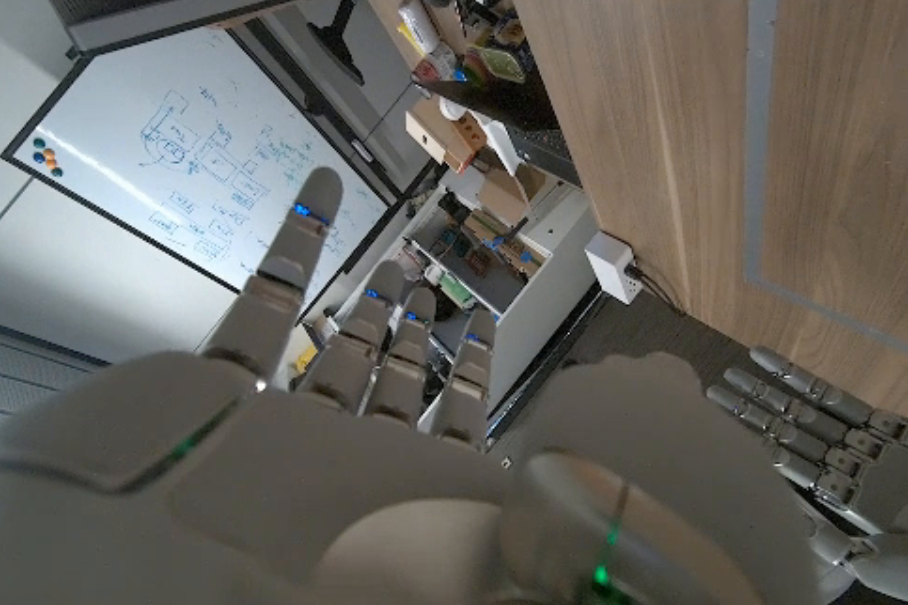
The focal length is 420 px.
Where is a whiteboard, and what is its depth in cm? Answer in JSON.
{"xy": [185, 149], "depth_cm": 157.1}
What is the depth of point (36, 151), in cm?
134.3
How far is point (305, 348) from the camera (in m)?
2.563
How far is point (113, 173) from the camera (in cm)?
148.1
